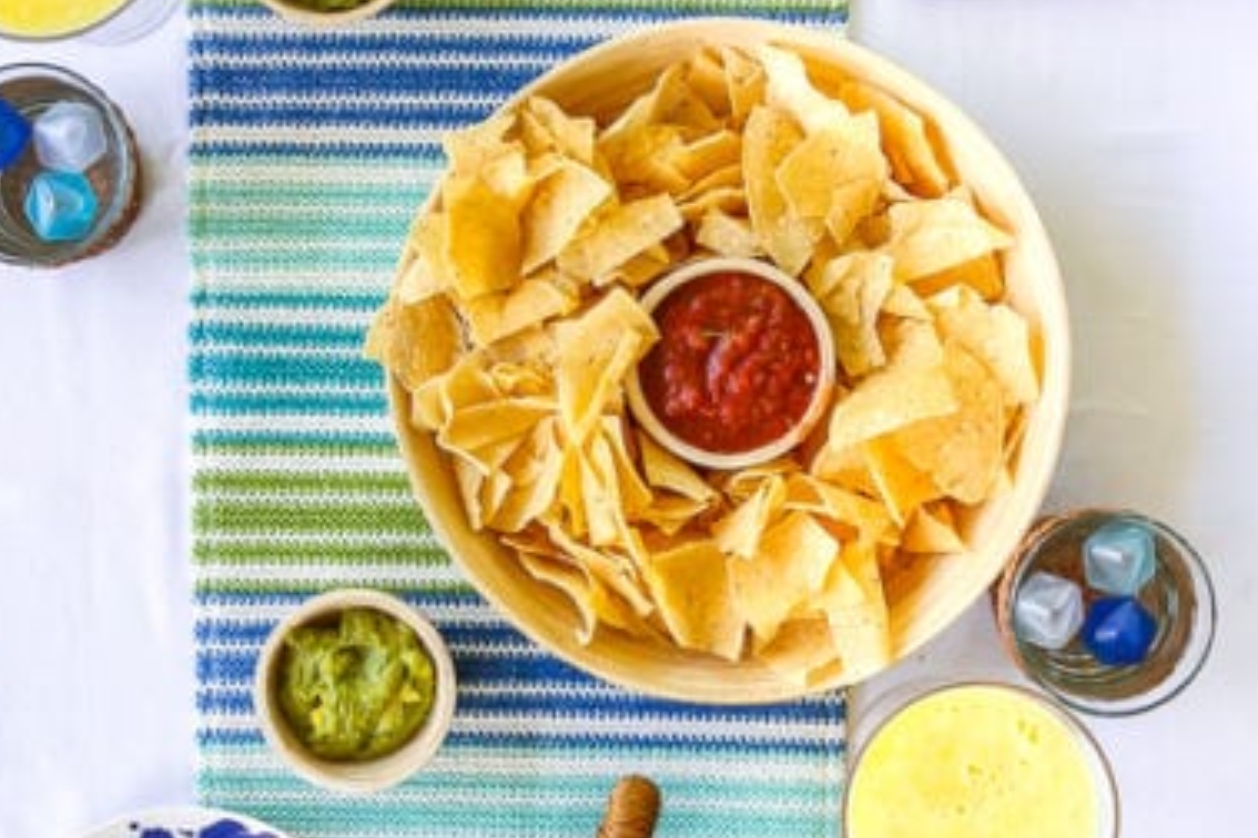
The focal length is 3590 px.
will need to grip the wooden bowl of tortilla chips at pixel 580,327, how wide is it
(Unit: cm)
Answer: 33.4
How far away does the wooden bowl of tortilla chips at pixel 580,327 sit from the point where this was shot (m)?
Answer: 1.733
